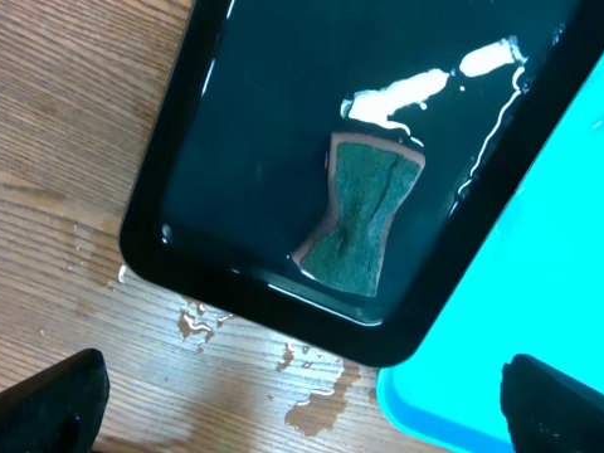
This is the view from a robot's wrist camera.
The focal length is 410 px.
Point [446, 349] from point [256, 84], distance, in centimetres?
21.9 centimetres
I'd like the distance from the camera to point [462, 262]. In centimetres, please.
23.7 centimetres
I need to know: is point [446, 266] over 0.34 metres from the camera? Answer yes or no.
no
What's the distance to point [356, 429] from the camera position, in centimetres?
31.7 centimetres
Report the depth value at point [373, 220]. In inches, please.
9.3 inches
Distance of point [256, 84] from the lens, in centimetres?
23.5 centimetres
